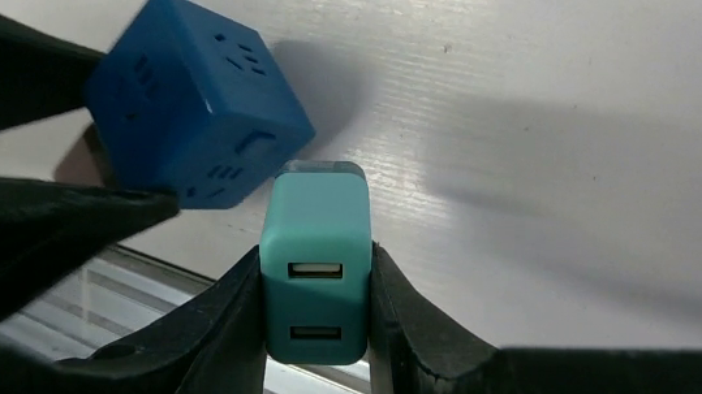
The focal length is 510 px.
1. width of the teal USB charger plug at (317, 243)? Measure in cm.
2.5 centimeters.
2. What's the biggest dimension of the teal USB charger plug at (317, 243)? Measure in cm.
5.5 centimeters.
3. Find which of the teal USB charger plug at (317, 243) and the blue cube at (198, 113) lies farther from the camera.
The blue cube.
4. How much jaw opening does the blue cube at (198, 113) require? Measure in cm.
8.1 centimeters.
